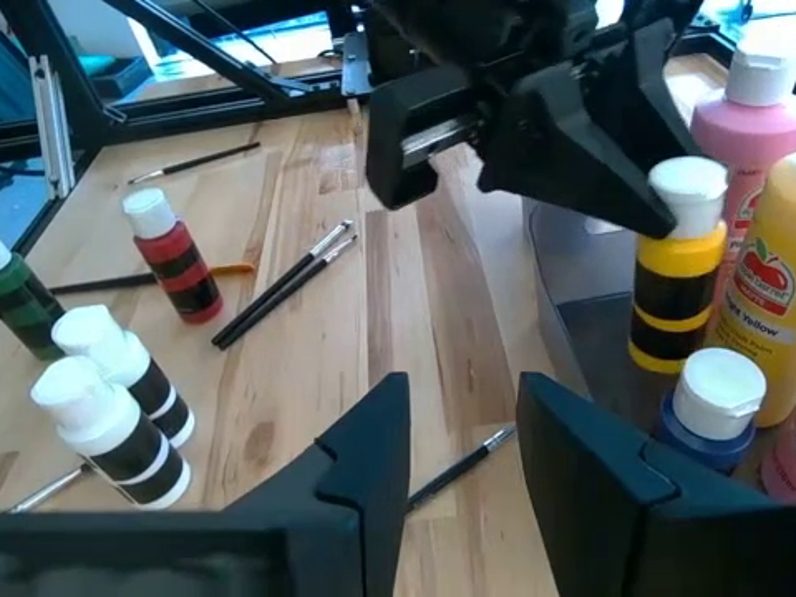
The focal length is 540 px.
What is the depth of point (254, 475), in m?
0.30
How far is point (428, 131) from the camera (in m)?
0.20
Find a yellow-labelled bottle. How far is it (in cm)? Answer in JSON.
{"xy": [677, 259], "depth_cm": 21.1}
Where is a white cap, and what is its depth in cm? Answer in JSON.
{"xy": [720, 388], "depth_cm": 18.2}
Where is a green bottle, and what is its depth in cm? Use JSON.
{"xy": [5, 284], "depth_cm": 33.6}
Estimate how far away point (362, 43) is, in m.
0.66
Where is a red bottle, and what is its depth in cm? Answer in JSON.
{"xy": [165, 242], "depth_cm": 34.3}
